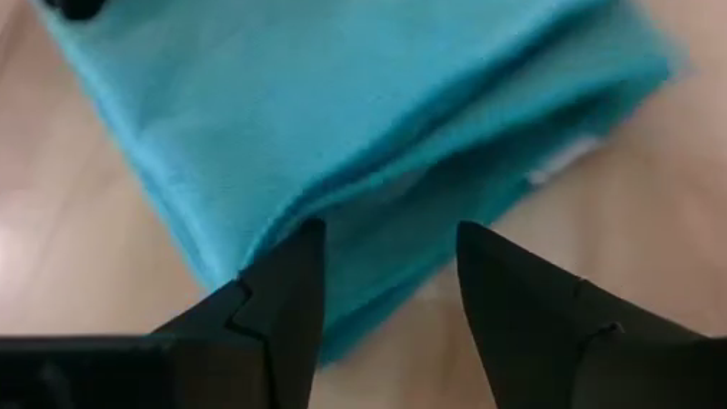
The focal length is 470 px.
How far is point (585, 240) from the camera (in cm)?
12.5
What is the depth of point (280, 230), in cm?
11.0
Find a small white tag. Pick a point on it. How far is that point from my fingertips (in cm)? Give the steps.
Where the fingertips would meet: pixel (392, 240), depth ≈ 11.0 cm
Small white tag: pixel (585, 142), depth ≈ 13.3 cm
Forward = object depth − fingertip depth = 13.3 − 11.0 = 2.3 cm
Right of the fingertips ≈ 5.8 cm
Down from the fingertips ≈ -2.4 cm
Straight-line distance = √(forward² + right² + down²) = √(2.3² + 5.8² + (-2.4)²) = 6.7 cm
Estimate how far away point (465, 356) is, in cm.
11.8
